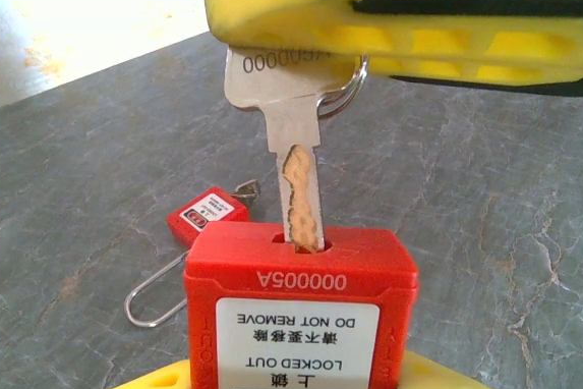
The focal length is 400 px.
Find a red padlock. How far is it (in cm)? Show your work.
Location: (297, 335)
Edge pixels: (189, 341), (401, 352)
Apparent span = sqrt((401 - 189)**2 + (352 - 341)**2) = 212 px
Actual span ~ 3.7 cm
Distance = focal length * actual span / apparent span = 400 * 3.7 / 212 = 7.0 cm
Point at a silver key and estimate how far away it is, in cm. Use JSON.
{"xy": [286, 84], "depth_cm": 7.4}
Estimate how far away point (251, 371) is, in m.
0.07
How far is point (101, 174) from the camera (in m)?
0.36
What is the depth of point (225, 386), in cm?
7.3
